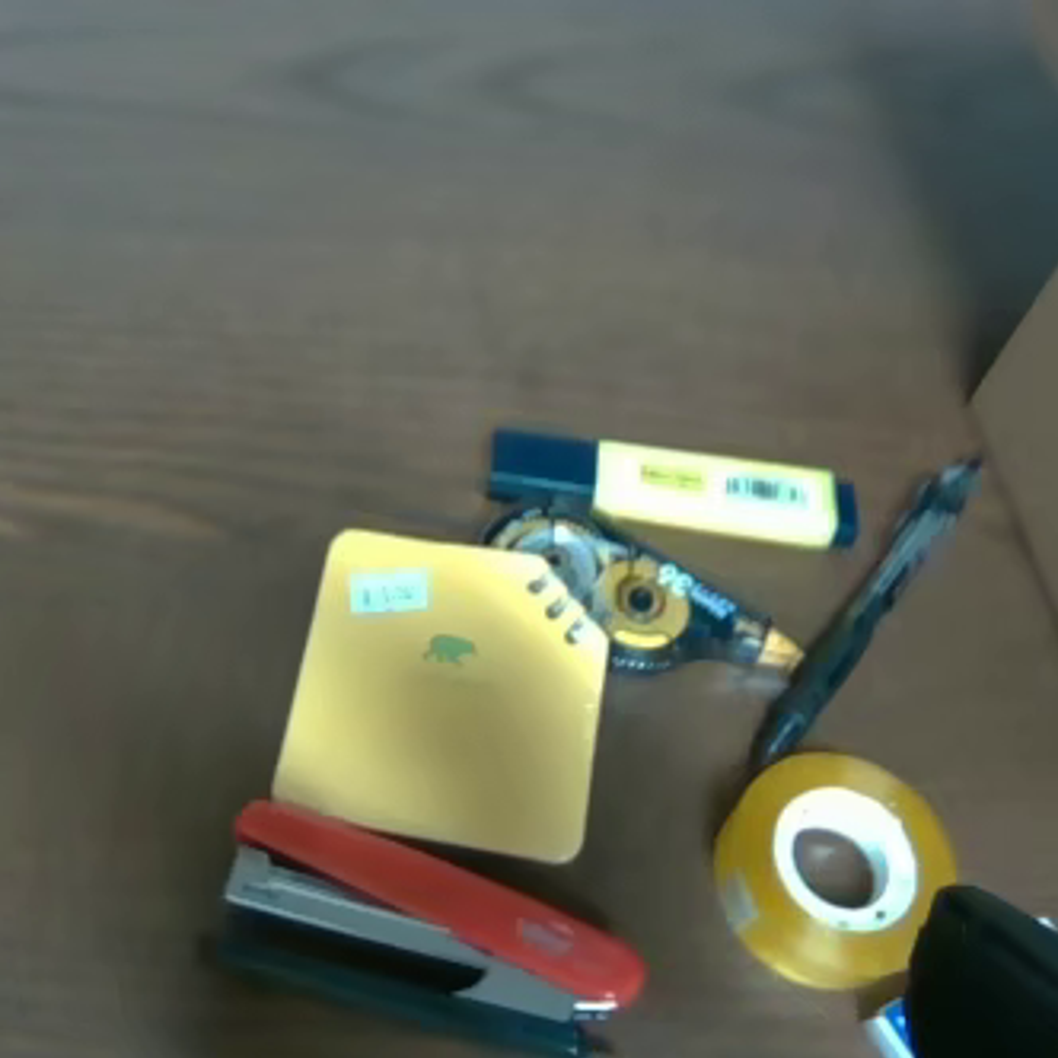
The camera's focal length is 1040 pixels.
Operator: In image pixel coordinates, with x growing rightward, does the tape roll near 826,814 have a smaller x value than the stapler near 380,928? Return JSON.
Robot: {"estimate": "no"}
Operator: If the tape roll near 826,814 is to end up where the stapler near 380,928 is now, must it go right or left in the camera view? Return JSON.
Robot: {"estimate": "left"}
